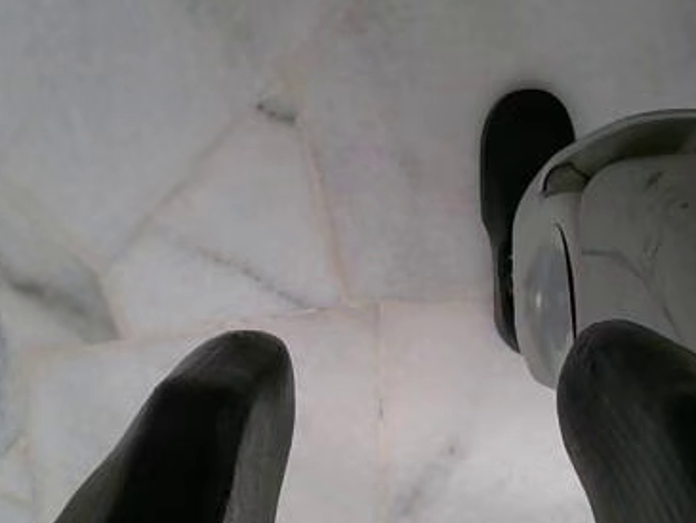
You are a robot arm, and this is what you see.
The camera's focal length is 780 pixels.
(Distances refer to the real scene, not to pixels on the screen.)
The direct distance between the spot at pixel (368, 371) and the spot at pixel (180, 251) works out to 18.8 centimetres.
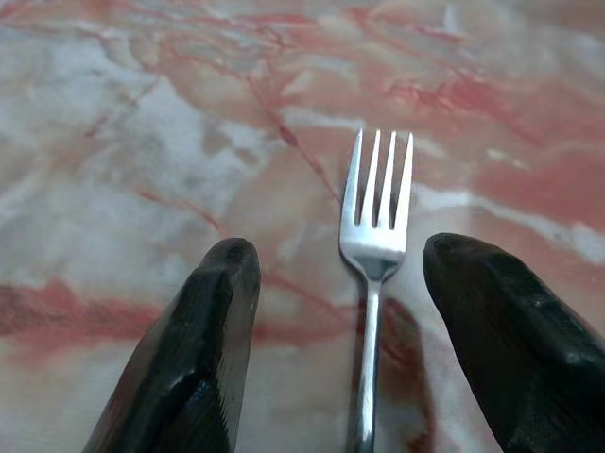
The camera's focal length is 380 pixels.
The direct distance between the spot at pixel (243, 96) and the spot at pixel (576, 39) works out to 19.1 centimetres.
